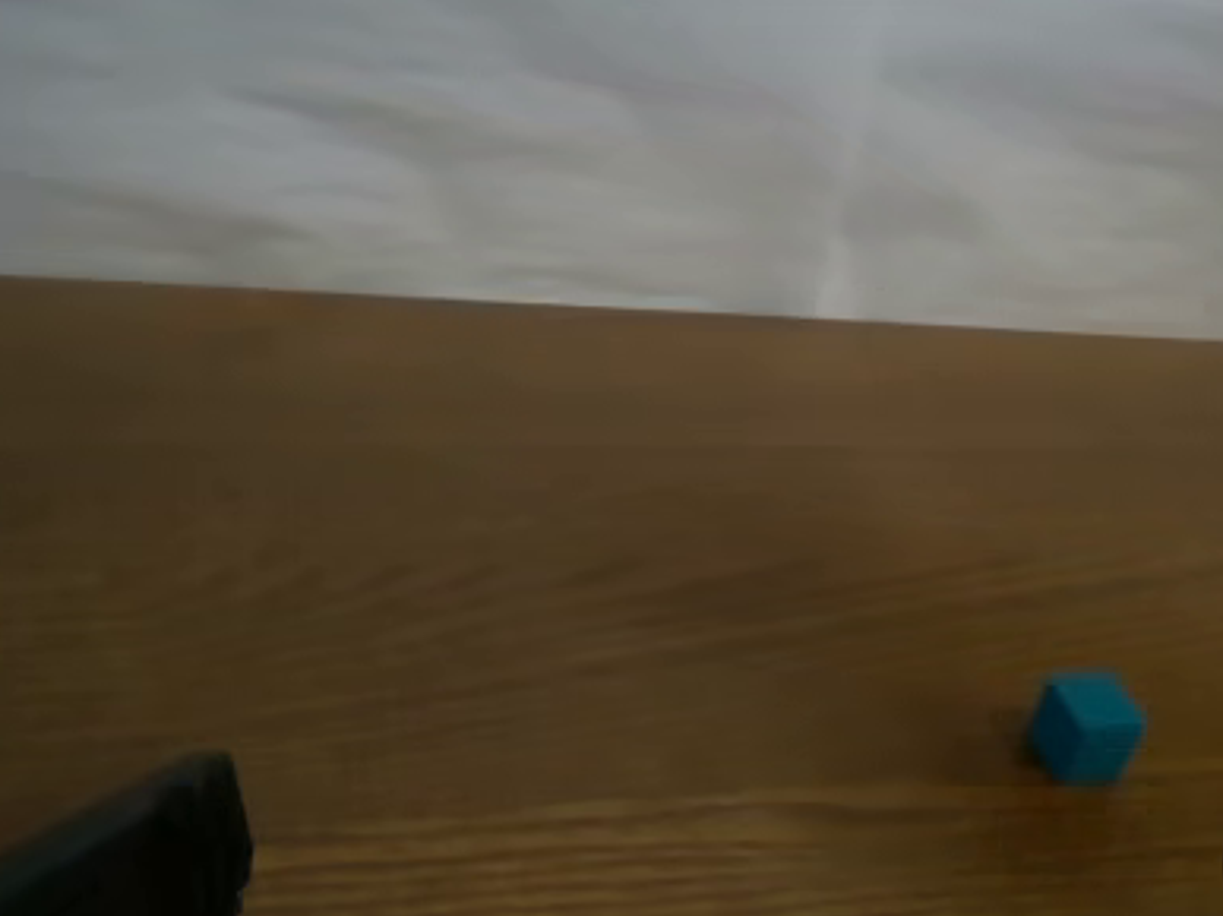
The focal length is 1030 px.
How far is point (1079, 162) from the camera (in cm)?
67.4
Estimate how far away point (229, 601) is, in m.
0.371
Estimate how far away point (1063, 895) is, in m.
0.316
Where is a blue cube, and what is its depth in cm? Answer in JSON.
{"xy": [1088, 715], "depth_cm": 35.1}
